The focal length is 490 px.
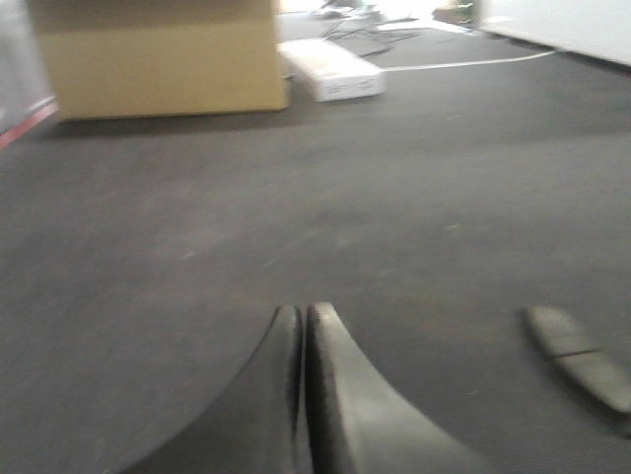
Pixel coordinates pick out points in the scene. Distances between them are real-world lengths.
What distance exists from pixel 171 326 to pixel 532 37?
4.994ft

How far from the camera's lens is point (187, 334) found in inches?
15.32

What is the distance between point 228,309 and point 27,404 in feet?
0.510

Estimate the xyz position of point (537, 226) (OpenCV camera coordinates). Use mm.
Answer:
(244, 11, 510)

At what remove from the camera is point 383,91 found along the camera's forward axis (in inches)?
42.69

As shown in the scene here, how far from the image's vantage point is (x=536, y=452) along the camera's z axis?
282mm

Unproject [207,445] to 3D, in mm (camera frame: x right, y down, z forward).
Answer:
(-14, 33, 70)

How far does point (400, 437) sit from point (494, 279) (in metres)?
0.392

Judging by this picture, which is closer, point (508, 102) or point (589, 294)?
point (589, 294)

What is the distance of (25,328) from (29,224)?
21.2 cm

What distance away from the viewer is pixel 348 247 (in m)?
0.492

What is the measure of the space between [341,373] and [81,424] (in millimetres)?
291

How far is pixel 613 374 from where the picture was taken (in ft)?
1.035

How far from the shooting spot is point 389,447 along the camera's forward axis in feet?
0.227

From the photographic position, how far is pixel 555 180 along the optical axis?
612 mm

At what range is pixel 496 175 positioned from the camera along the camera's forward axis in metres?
0.637

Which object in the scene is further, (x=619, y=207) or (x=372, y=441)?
(x=619, y=207)

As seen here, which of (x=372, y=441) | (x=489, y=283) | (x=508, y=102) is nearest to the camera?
(x=372, y=441)

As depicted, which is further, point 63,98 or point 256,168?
point 63,98

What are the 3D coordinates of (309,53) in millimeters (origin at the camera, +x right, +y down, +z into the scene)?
(16, -425, 1279)

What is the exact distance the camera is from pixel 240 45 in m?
0.921

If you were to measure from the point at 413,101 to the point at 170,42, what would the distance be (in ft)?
1.610

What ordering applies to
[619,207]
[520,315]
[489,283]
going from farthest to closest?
[619,207] > [489,283] > [520,315]
